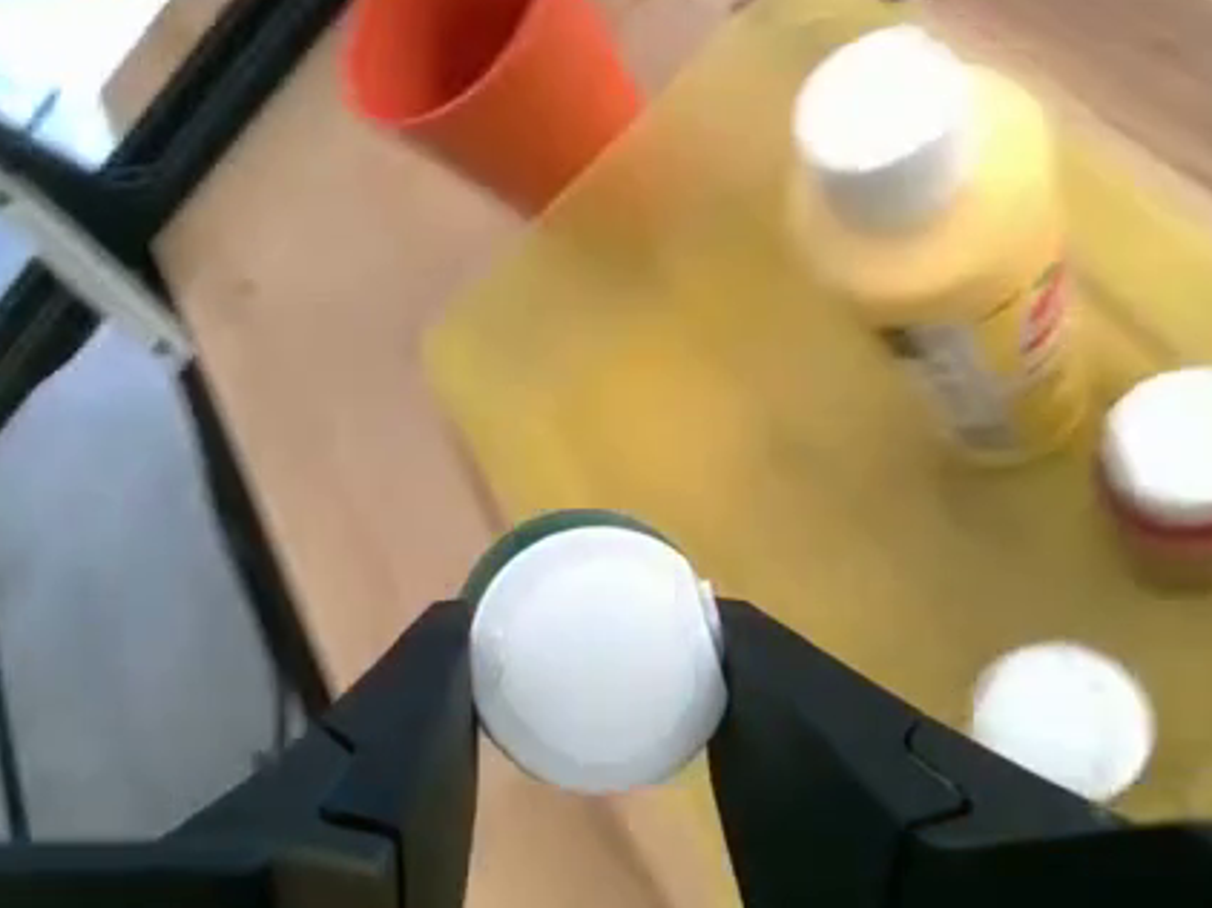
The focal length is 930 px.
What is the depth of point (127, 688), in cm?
180.9
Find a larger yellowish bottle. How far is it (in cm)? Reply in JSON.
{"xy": [929, 219], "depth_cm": 17.1}
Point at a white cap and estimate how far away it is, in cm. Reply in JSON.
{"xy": [883, 116], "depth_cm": 15.9}
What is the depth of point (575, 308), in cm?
36.7
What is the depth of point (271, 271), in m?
0.527
